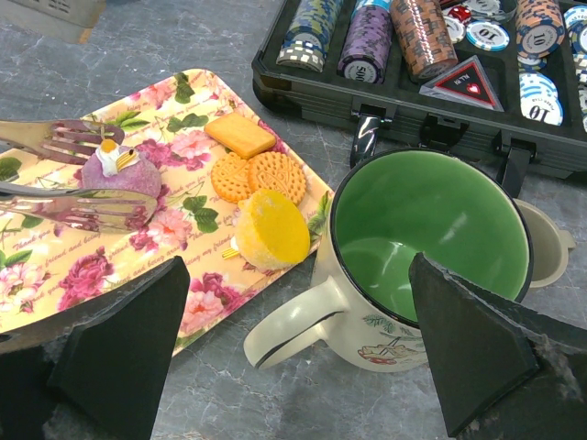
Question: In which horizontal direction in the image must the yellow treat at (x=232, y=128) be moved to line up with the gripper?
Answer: Right

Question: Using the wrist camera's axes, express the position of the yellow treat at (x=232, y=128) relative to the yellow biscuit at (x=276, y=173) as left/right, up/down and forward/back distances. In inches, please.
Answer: Left by 1.5 inches, then up by 1.6 inches, then forward by 1.0 inches

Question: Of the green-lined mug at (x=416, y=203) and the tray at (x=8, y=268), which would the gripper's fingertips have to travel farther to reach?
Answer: The tray

